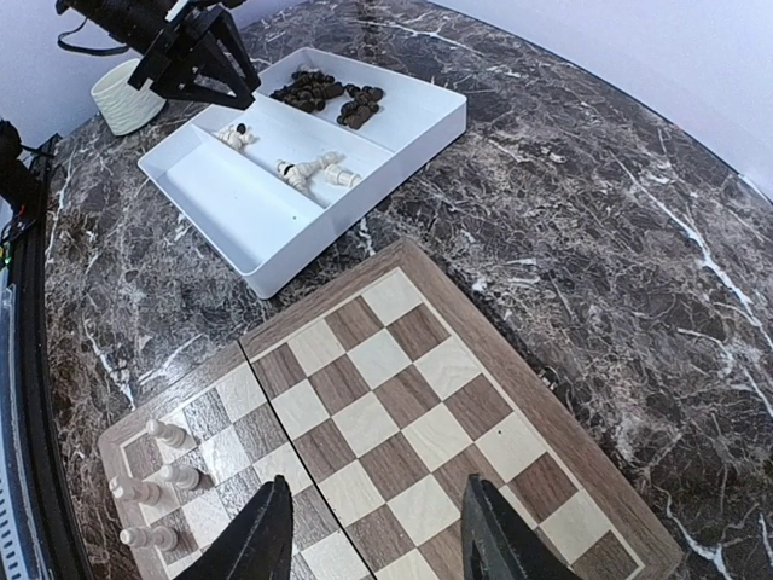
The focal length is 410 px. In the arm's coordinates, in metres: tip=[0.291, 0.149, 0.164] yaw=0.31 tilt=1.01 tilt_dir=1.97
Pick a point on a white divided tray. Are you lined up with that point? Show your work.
White divided tray: pixel (269, 228)
Spot straight below the gripper: (409, 512)
Error right in the picture ≈ -0.117 m
Error up in the picture ≈ 0.229 m
Picture right, in the arm's axes = (cos(yaw), sin(yaw)) = (cos(0.31), sin(0.31)) = (0.952, 0.305)
Picture up, in the arm's axes = (-sin(yaw), cos(yaw)) = (-0.305, 0.952)
Move = error right · picture right + error up · picture up = -0.117 · (0.952, 0.305) + 0.229 · (-0.305, 0.952) = (-0.181, 0.182) m
New position = tip + move = (0.291, 0.149) + (-0.181, 0.182) = (0.110, 0.331) m
Distance to move = √((-0.181)² + 0.182²) = 0.257 m
Lined up (within 0.02 m)? 0.257 ≥ 0.02, so no
